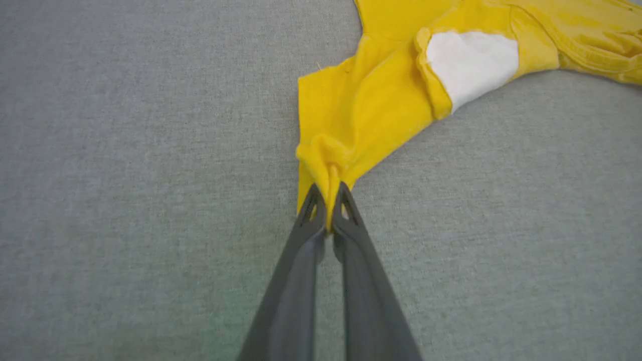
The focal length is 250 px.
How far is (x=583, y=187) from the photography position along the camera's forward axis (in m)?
0.143

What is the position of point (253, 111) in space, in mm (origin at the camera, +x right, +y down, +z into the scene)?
(-39, -35, 145)

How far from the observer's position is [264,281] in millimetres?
112

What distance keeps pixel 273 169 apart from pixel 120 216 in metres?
0.078

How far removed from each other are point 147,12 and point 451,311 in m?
0.272

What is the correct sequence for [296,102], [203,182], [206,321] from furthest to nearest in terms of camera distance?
[296,102], [203,182], [206,321]

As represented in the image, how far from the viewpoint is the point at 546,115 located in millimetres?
162

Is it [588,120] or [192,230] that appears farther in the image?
[588,120]

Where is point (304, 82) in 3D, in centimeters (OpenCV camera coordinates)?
(-0.9, -5.5, 15.1)

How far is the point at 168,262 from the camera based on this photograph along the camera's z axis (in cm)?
11.1

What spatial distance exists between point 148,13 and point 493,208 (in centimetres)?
26.5

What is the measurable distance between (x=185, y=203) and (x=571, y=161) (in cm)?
23.0

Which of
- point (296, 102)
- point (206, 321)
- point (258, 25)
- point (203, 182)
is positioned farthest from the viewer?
point (258, 25)

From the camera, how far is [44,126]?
134 millimetres

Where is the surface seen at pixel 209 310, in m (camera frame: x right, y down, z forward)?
(-0.048, 0.061, 0.106)

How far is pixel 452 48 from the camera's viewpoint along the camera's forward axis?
152 millimetres

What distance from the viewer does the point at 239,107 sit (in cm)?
14.5

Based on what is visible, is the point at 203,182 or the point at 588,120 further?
the point at 588,120

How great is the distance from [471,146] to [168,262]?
0.576ft

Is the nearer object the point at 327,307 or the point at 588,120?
the point at 327,307

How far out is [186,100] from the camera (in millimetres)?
145

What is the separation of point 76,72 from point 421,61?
215 mm

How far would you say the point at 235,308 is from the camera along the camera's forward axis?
10.7 centimetres
